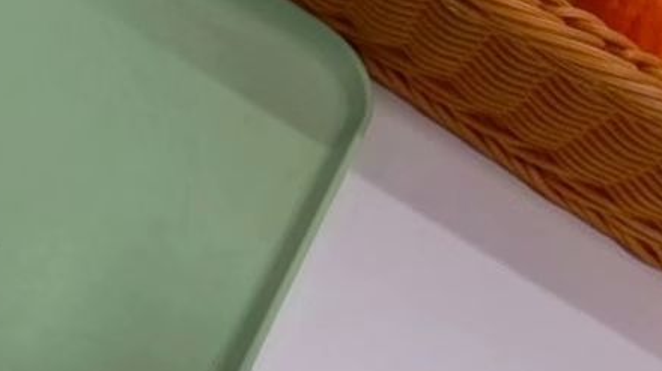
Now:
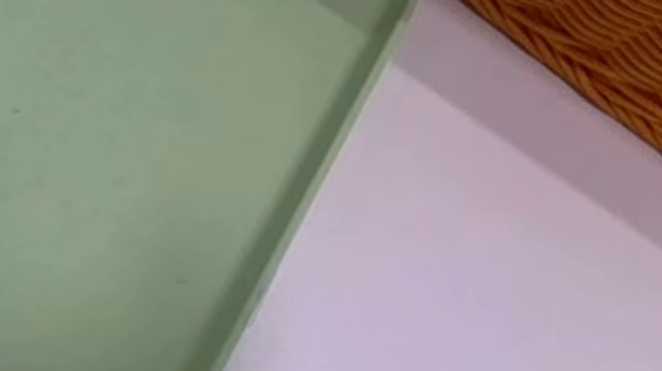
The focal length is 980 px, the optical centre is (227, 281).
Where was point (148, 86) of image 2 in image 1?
[120, 211]
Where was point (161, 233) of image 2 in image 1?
[136, 350]
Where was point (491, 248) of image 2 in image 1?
[452, 344]
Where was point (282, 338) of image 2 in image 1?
out of view
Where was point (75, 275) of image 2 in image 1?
out of view
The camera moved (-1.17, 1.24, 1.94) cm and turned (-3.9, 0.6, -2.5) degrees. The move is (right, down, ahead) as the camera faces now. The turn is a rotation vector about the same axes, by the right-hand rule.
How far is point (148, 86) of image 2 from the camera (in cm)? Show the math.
Same point in image 1: (120, 211)
Lens distortion: small
Without the rotation = (120, 211) rotated by (3.9, -0.6, 2.5) degrees = (113, 139)
Disparity in y = 139 - 86 = 53 px
Pixels from centre = 139 - 281 = -142 px
Depth = (focal length * move down - pixels from centre * move ahead) / disparity = (980 * 1.24 - (-142) * 1.94) / 53 = (1215.2 - (-275.48)) / 53 = 1490.68 / 53 = 28.1 cm
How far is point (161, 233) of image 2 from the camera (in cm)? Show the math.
Same point in image 1: (136, 350)
Lens distortion: small
Without the rotation = (136, 350) rotated by (3.9, -0.6, 2.5) degrees = (124, 279)
Disparity in y = 279 - 233 = 46 px
Pixels from centre = 279 - 281 = -2 px
Depth = (focal length * move down - pixels from centre * move ahead) / disparity = (980 * 1.24 - (-2) * 1.94) / 46 = (1215.2 - (-3.88)) / 46 = 1219.08 / 46 = 26.5 cm
